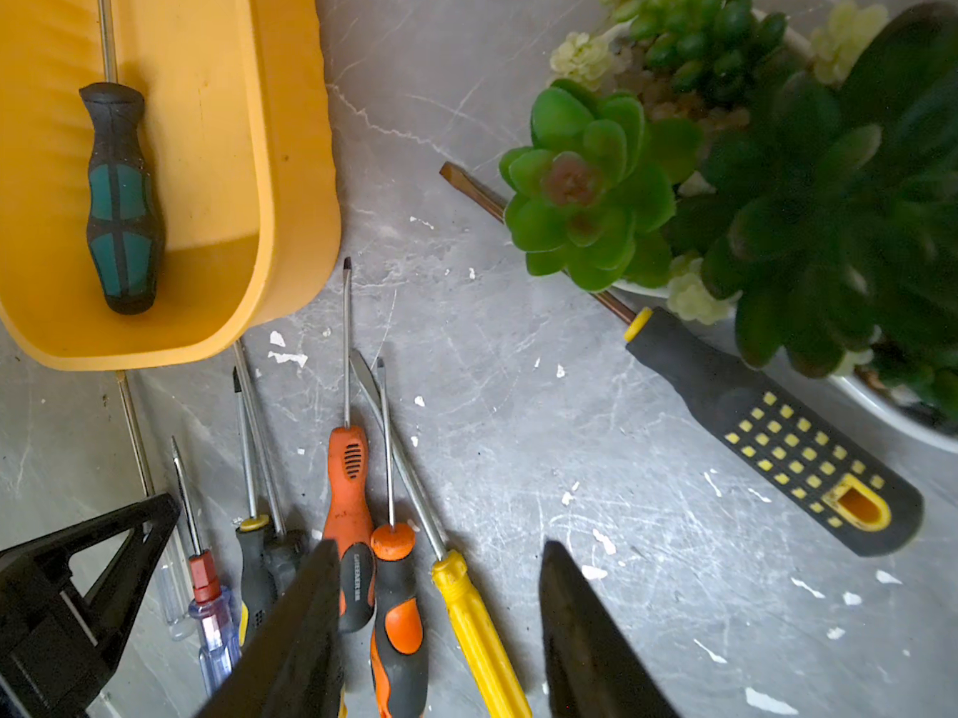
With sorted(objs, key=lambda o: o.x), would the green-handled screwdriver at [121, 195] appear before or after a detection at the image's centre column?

before

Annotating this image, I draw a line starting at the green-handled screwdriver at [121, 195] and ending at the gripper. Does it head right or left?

right

